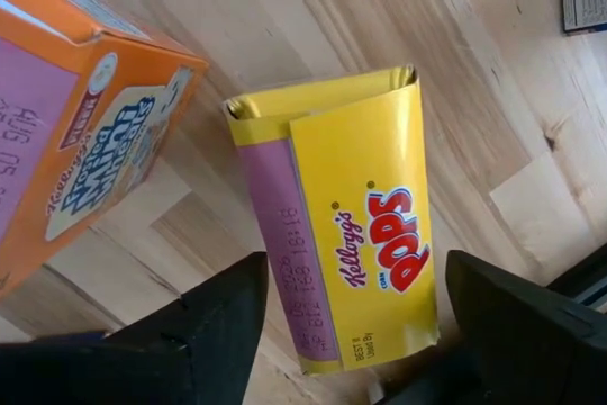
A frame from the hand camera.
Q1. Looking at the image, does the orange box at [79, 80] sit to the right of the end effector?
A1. no

